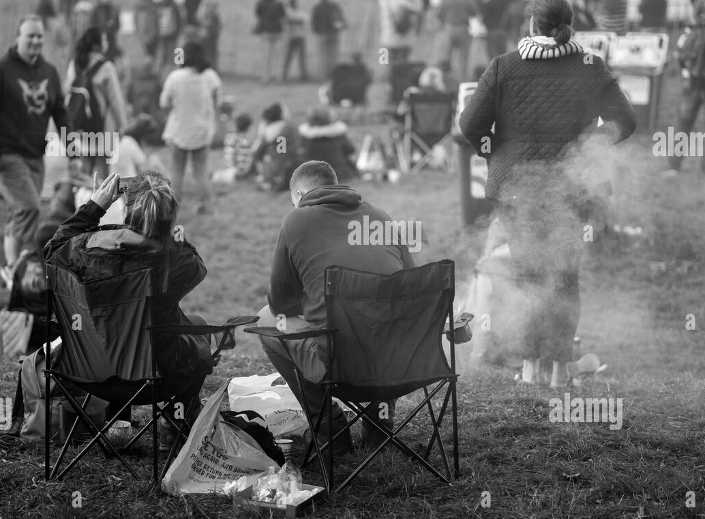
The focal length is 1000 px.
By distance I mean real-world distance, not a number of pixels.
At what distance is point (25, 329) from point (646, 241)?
5547 millimetres

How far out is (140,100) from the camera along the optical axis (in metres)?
14.8

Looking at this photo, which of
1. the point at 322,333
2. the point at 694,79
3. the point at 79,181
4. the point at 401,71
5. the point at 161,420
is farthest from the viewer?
the point at 401,71

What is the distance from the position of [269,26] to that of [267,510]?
14801 mm

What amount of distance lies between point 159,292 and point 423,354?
3.76ft

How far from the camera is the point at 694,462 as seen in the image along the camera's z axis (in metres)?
4.18

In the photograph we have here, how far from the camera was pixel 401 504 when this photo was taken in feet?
12.8

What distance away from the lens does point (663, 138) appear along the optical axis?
11.2m

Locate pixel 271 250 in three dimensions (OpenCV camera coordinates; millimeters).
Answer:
(-826, -91, 10244)

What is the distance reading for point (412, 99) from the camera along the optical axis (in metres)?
12.5

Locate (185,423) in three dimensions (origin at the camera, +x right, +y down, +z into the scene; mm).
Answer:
(-732, 719, 4408)

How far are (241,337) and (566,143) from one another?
3.84 meters

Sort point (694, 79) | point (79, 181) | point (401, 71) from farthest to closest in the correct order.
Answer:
1. point (401, 71)
2. point (694, 79)
3. point (79, 181)

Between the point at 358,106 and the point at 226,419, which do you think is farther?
the point at 358,106

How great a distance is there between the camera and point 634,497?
387 centimetres

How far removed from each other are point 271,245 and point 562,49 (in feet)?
18.8

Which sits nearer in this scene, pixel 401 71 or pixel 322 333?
pixel 322 333

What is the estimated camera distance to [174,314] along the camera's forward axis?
4311mm

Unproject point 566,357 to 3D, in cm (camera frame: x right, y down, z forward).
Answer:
(117, 54, 541)

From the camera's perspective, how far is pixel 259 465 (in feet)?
13.7

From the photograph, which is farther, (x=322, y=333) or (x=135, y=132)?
(x=135, y=132)

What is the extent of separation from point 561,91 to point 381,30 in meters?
11.8

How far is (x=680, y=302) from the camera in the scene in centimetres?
820
